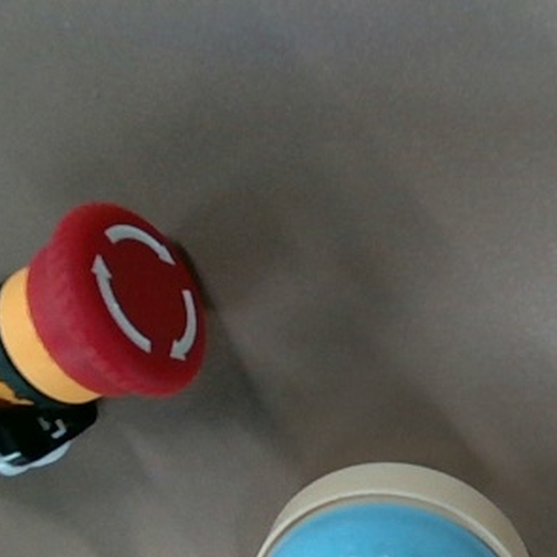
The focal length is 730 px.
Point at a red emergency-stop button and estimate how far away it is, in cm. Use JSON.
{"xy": [110, 289], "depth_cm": 12.8}
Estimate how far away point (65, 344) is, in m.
0.125
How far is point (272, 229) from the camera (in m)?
0.149
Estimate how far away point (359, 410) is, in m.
0.158
